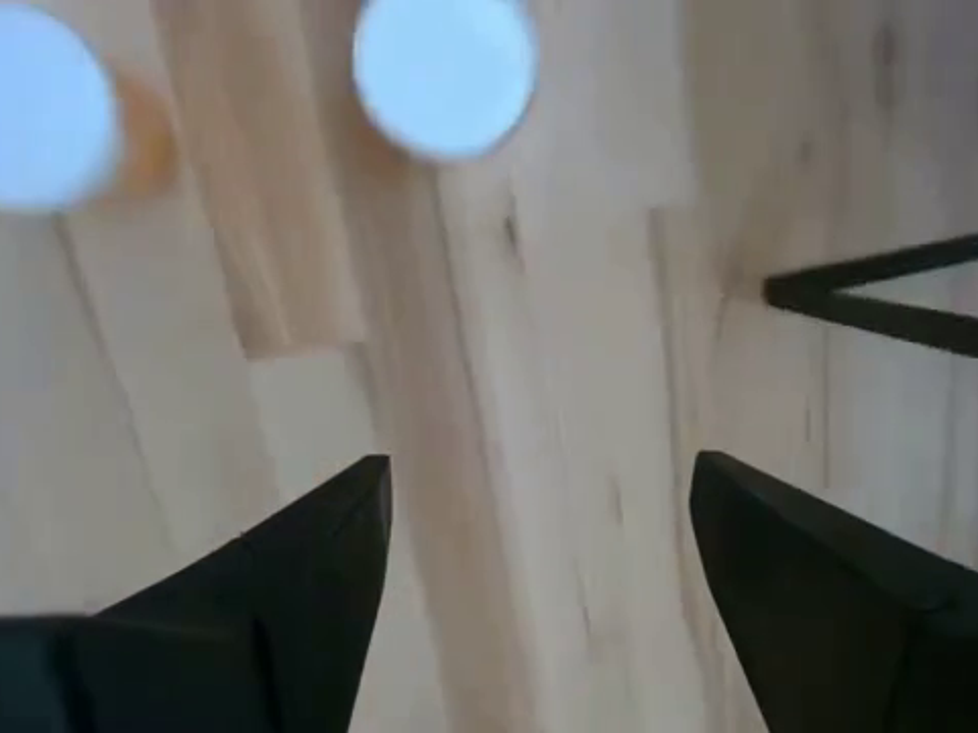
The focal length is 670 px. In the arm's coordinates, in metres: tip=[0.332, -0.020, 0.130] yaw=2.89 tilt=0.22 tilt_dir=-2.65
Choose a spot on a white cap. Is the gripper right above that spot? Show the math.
White cap: at (7, 92)
Spot straight below the gripper: (452, 341)
Error right in the image ~ -0.106 m
Error up in the image ~ 0.071 m
Image right, in the arm's axes = (cos(yaw), sin(yaw)) = (cos(2.89), sin(2.89)) = (-0.969, 0.249)
Image up, in the arm's axes = (-sin(yaw), cos(yaw)) = (-0.249, -0.969)
Move = error right * image right + error up * image up = -0.106 * (-0.969, 0.249) + 0.071 * (-0.249, -0.969) = (0.085, -0.095) m
Target = tip + move = (0.332, -0.020) + (0.085, -0.095) = (0.417, -0.115) m
Length of the move = sqrt(0.085**2 + (-0.095)**2) = 0.127 m
Lined up (within 0.02 m)? 0.127 >= 0.02, so no
